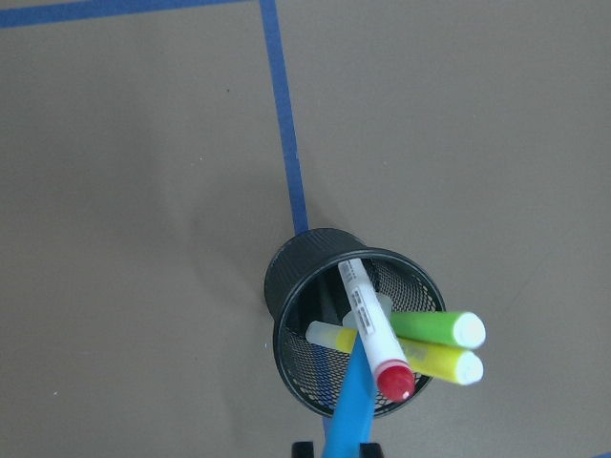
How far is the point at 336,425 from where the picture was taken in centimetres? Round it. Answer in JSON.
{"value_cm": 17}
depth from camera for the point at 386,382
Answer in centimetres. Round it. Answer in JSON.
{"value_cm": 16}
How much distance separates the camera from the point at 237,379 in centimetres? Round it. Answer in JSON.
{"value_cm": 31}
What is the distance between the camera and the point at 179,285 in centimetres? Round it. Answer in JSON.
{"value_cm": 30}
